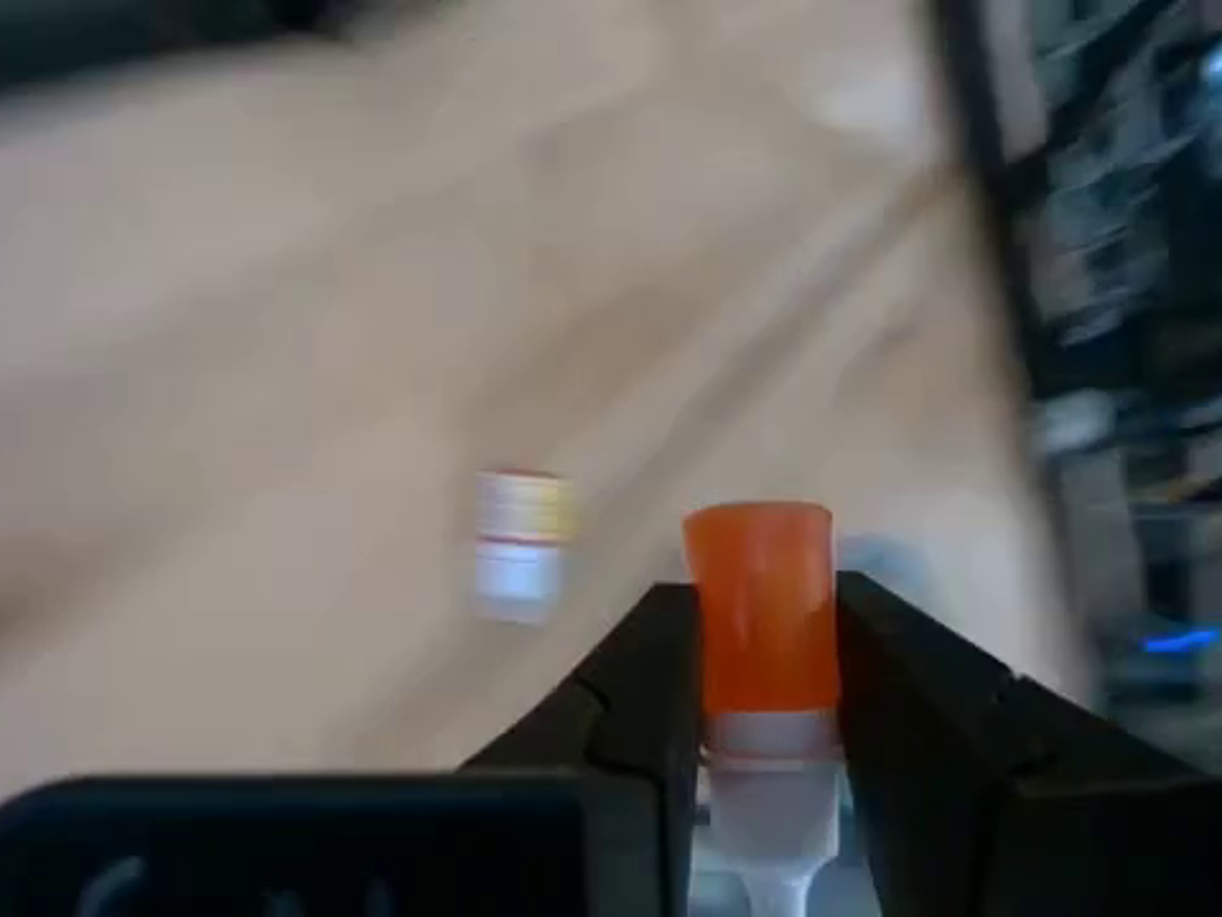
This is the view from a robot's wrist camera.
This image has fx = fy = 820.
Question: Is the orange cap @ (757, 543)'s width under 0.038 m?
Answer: Yes.

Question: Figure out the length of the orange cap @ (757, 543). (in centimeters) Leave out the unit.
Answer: 2.3

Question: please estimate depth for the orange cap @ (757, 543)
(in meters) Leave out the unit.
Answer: 0.094

